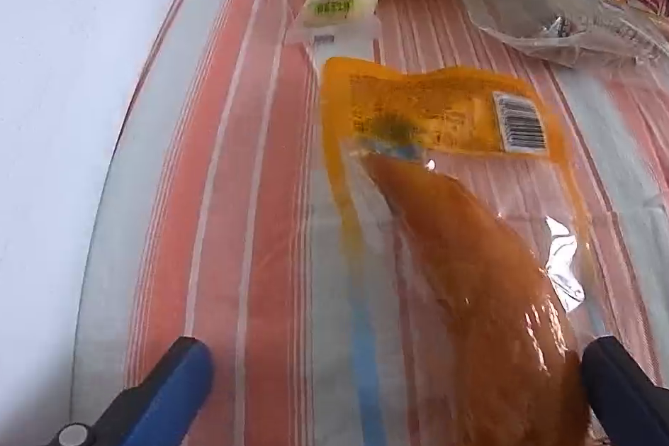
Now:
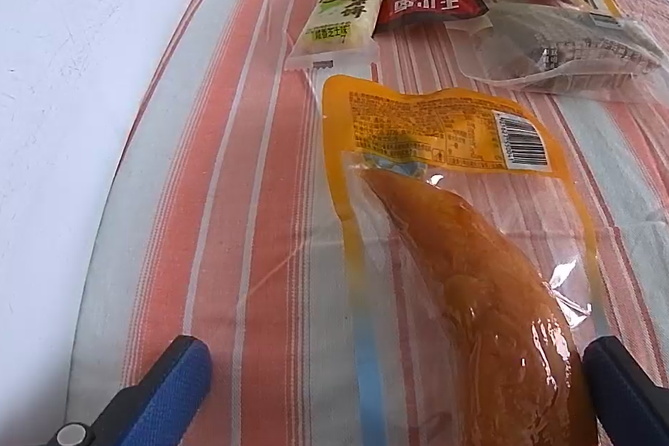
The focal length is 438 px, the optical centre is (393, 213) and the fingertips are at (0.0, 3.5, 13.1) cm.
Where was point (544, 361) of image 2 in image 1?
[537, 348]
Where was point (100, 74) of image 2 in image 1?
[101, 46]
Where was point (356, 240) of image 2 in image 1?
[354, 222]
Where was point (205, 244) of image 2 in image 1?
[207, 220]
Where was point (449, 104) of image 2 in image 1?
[450, 84]
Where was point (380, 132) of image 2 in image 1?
[378, 116]
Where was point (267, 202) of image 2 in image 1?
[269, 178]
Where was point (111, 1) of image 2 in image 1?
out of view
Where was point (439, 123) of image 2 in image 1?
[439, 105]
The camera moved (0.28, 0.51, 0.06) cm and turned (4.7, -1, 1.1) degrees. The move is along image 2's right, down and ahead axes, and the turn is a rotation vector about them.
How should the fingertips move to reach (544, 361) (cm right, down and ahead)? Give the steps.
Match in image 1: (537, 348)
Lens distortion: large, but it has little effect on this depth
With the camera's turn undone = (537, 348) rotated by (-4.7, 1, -1.1) degrees = (553, 386)
Shift in y = 386 - 361 = 25 px
Pixels from centre = 386 - 213 = 173 px
Depth = (focal length * move down - pixels from centre * move ahead) / shift = (438 * 0.51 - 173 * 0.06) / 25 = (223.38 - 10.38) / 25 = 213 / 25 = 8.5 cm
Right of the camera ~ 3.2 cm
Down from the camera ~ 3.1 cm
From the fingertips = (right, down, depth) - fingertips = (3.2, 3.1, 8.5) - (0.0, 3.5, 13.1) = (3.2, -0.4, -4.6) cm
Would closing now pinch that exact spot? maybe
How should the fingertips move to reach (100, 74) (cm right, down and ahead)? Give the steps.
Match in image 1: (101, 46)
Lens distortion: too large to triangulate
Depth by eye ~ 13.7 cm
Right of the camera ~ -11.5 cm
Down from the camera ~ -5.4 cm
From the fingertips = (right, down, depth) - fingertips = (-11.5, -5.4, 13.7) - (0.0, 3.5, 13.1) = (-11.5, -8.9, 0.6) cm
Would closing now pinch that exact spot? no
